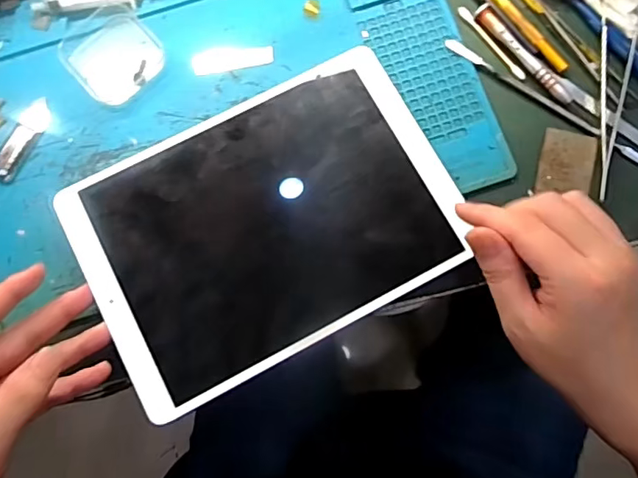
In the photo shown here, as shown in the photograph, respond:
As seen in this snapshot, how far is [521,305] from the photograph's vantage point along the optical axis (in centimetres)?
29.0

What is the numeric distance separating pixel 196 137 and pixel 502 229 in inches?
8.42

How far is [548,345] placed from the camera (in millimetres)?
283

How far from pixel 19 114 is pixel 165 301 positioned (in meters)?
0.186

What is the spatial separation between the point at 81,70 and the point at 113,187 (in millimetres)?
100

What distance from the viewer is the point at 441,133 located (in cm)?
37.6

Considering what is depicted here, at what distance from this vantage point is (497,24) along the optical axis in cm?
38.3

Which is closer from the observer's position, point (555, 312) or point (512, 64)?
point (555, 312)

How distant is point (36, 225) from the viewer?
0.370 metres

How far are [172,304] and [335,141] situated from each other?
0.157 m

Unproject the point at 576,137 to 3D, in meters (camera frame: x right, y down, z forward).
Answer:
(0.182, -0.072, 0.372)

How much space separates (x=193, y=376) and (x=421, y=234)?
175 mm

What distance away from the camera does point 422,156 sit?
1.200 feet

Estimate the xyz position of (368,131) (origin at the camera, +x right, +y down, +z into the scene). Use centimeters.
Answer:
(3.5, -7.6, 36.7)

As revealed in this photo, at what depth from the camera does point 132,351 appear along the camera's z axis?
33.5cm

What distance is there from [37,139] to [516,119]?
349mm

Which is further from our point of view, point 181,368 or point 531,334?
point 181,368

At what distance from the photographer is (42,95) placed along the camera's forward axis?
38.6cm

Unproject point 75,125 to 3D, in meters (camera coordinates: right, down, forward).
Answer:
(-0.180, -0.084, 0.381)

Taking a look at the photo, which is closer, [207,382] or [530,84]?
[207,382]

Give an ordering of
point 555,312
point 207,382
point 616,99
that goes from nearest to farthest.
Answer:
point 555,312, point 207,382, point 616,99

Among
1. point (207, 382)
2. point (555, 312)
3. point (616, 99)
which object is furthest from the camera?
point (616, 99)

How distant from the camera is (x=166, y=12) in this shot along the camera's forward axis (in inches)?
15.55
